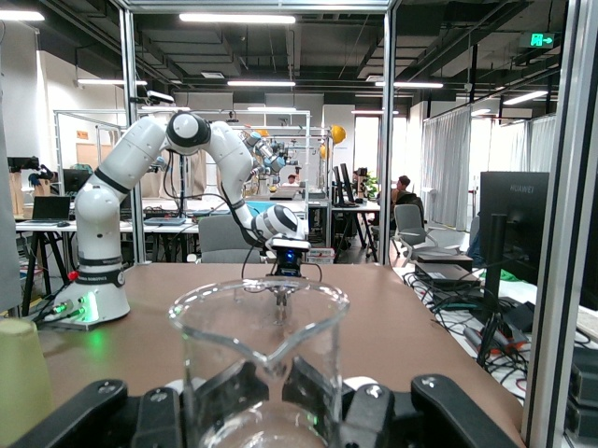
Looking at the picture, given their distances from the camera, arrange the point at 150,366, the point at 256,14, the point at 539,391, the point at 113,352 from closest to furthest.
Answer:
1. the point at 539,391
2. the point at 150,366
3. the point at 113,352
4. the point at 256,14

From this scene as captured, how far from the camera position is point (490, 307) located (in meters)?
1.073

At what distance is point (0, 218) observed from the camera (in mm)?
1643

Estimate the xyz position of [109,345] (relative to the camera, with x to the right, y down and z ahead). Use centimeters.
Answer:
(-48.5, 30.5, 90.9)

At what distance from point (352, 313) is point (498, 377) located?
1.468 feet

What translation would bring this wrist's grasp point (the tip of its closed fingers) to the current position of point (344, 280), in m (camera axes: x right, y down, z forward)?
(0.186, 0.163, 1.304)

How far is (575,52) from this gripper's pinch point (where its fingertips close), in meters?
0.569

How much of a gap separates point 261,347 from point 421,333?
97.6 centimetres

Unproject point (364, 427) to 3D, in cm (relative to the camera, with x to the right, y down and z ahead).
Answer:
(1.8, 5.7, 10.2)

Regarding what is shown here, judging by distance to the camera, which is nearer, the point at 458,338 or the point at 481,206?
the point at 458,338

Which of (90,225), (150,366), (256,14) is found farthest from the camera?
(256,14)

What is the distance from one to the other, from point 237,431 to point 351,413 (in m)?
0.035

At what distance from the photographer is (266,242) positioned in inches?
43.14

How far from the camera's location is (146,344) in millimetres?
916

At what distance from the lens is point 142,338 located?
951 mm

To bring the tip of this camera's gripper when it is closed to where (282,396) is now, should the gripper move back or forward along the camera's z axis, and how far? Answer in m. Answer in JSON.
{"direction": "back", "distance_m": 0.067}

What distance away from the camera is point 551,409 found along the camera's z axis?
0.550m

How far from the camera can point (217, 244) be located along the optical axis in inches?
99.81

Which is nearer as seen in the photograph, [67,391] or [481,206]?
[67,391]

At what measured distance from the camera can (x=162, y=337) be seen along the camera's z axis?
95.8 cm

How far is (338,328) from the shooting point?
0.358 ft

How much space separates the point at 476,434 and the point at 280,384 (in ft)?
0.158

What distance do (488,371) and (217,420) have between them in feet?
2.922

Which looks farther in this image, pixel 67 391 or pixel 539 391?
pixel 67 391

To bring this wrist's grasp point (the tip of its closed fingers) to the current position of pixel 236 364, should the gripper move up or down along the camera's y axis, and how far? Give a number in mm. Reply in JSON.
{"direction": "up", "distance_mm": 22}

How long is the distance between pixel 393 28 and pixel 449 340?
127.4 centimetres

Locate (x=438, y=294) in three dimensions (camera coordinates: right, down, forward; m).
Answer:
(0.477, 0.240, 1.250)
